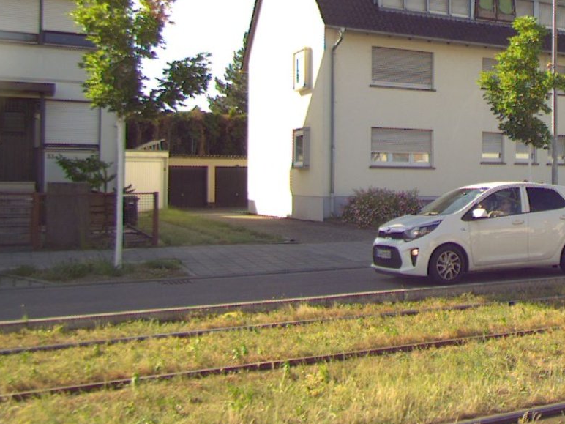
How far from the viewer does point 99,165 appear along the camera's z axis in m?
20.9

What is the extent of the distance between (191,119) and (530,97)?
1581 inches

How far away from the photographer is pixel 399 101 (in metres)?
24.4

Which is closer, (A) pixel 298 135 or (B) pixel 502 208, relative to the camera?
(B) pixel 502 208

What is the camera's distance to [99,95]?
12.3 m

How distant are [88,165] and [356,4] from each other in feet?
31.8

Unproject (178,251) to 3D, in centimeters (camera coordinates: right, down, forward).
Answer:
(-194, 72, 1504)

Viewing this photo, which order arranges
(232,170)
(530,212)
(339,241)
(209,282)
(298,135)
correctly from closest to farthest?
1. (530,212)
2. (209,282)
3. (339,241)
4. (298,135)
5. (232,170)

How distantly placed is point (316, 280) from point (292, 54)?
52.8ft

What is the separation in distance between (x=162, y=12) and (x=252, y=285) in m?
5.21

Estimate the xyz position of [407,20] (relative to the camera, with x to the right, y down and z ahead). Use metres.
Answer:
(4.20, -6.26, 24.01)

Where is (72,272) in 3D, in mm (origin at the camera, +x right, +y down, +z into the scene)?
(-3212, 885, 12588)

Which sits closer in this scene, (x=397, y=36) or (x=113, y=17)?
(x=113, y=17)

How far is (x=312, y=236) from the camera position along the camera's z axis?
59.2ft

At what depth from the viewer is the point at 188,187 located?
3993cm

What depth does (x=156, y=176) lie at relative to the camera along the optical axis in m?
33.8

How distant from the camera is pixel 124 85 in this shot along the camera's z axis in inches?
515

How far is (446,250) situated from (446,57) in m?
15.9

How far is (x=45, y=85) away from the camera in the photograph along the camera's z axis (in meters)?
20.0

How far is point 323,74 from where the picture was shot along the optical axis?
23.5 meters

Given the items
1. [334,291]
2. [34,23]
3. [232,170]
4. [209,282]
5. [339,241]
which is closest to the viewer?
[334,291]

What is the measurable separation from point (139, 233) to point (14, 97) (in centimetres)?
592
